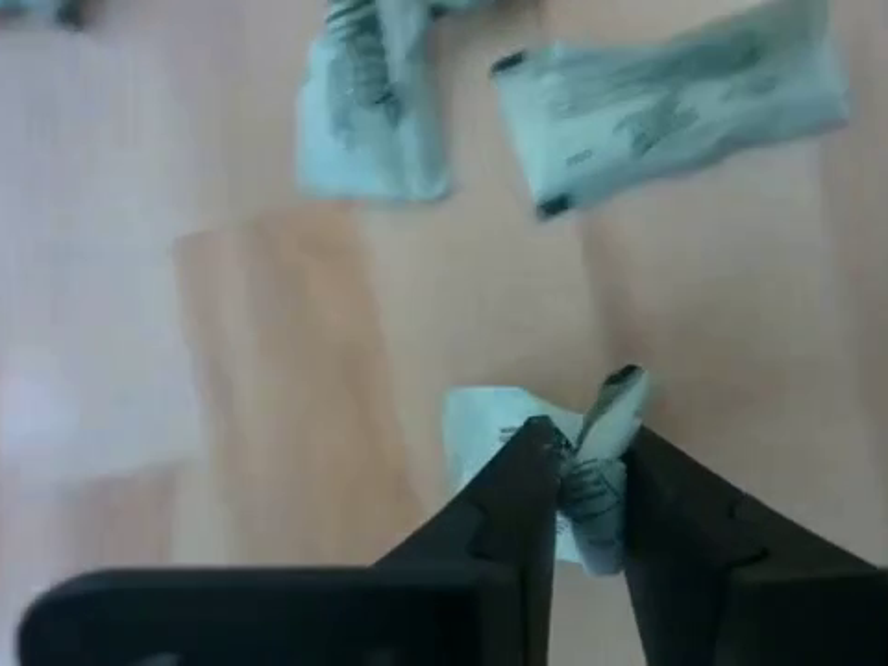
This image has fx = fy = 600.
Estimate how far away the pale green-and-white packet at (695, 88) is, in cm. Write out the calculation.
Real size ≈ 6.3 cm
Edges: (513, 141), (833, 49)
Size in the image = √((833 - 513)² + (141 - 49)²) = 333 px
Depth = focal length · real size / size in the image = 600 · 6.3 / 333 = 11.4 cm
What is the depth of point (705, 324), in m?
0.12
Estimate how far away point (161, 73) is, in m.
0.13
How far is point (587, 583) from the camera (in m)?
0.12
